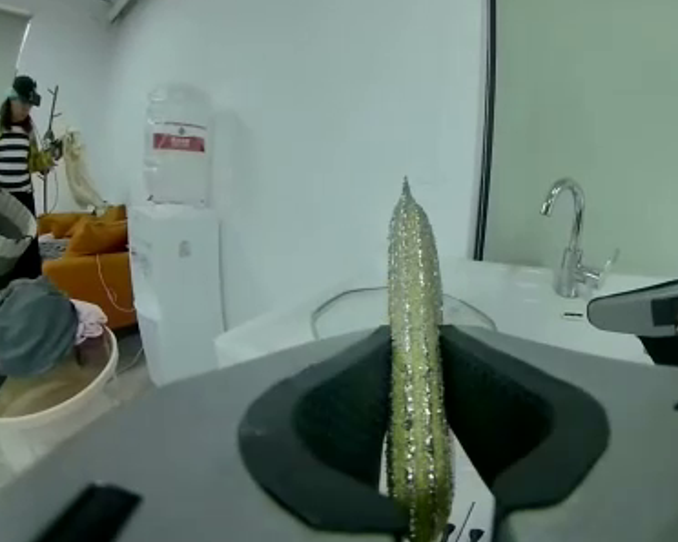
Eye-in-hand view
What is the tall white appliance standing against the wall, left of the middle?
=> a water dispenser
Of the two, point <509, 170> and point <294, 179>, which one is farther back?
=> Point <294, 179>.
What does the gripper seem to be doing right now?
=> holding a long, bumpy green object
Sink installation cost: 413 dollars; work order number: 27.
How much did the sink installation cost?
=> 413 dollars
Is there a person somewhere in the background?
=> yes
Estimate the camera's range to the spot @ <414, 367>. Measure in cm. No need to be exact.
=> Approximately 10 centimetres.
